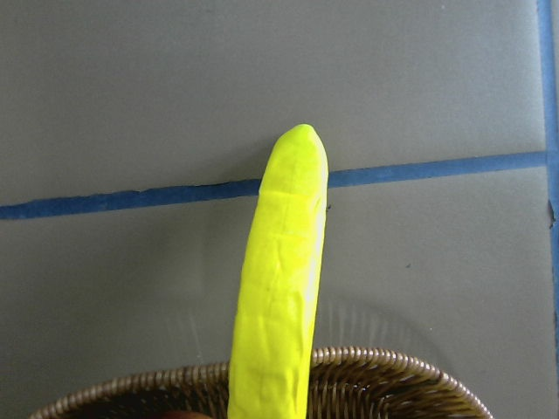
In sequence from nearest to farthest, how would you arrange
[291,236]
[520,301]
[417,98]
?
[291,236], [417,98], [520,301]

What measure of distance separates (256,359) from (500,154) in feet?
0.684

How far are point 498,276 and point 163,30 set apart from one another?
0.261 meters

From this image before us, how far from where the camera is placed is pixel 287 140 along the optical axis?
0.708 feet

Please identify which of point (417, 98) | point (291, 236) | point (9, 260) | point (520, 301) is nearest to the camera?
point (291, 236)

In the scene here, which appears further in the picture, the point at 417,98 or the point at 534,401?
the point at 534,401

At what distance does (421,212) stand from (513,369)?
13.0cm

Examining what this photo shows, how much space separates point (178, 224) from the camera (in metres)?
0.235

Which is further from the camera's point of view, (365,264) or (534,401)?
(534,401)

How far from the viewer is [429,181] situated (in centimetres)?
25.9

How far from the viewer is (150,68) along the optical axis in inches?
8.98

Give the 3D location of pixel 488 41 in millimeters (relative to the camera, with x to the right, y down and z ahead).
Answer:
(135, -108, 261)

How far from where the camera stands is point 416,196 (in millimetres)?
258

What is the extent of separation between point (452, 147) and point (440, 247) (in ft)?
0.215

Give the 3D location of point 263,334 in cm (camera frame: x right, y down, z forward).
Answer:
(-0.7, 5.3, 16.9)

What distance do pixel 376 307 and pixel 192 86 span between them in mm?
175

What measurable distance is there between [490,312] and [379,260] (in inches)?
3.46

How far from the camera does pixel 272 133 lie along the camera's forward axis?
24.1 cm

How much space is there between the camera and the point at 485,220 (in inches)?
10.51

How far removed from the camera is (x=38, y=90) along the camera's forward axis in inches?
8.63

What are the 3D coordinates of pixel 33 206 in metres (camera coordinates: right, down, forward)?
(-0.136, -0.001, 0.222)

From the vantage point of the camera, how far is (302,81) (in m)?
0.242

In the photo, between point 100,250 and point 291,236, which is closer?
point 291,236
